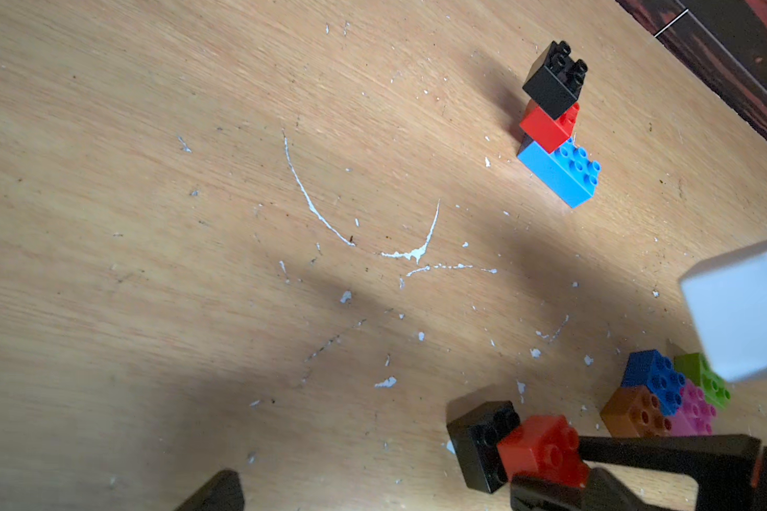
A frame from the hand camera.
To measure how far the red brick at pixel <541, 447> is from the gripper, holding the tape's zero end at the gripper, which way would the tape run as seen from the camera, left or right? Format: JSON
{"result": "right"}
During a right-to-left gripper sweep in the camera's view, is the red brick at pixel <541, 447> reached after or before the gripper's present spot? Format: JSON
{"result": "before"}
